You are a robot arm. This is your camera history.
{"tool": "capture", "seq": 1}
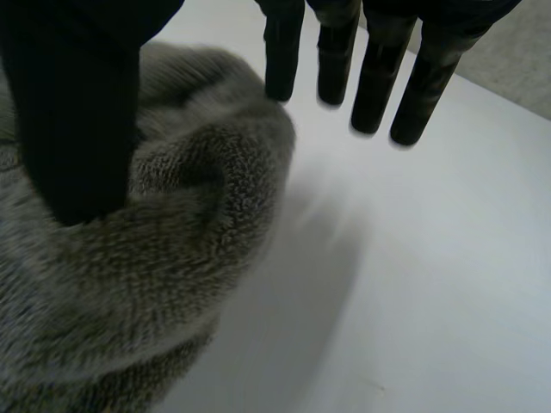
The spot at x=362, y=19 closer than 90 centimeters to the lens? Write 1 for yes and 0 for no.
1
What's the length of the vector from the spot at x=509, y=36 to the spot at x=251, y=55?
around 47.0 centimeters
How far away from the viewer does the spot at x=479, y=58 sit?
around 61.4 centimeters
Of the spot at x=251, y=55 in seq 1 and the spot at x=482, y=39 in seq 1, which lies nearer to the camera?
the spot at x=251, y=55 in seq 1
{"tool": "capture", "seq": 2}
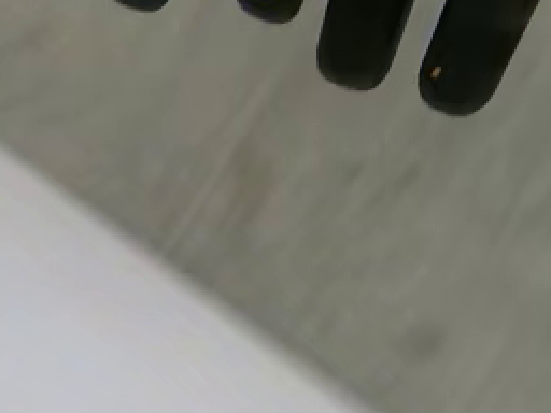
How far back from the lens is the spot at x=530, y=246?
around 63.0 centimeters
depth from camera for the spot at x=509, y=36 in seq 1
around 57.8 centimeters
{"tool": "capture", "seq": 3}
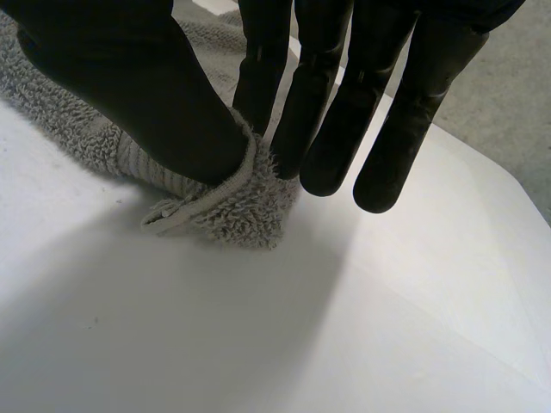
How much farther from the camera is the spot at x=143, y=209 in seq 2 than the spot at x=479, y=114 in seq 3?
11.6 centimeters
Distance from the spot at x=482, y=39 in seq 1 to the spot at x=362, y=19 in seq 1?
around 21.7 centimeters
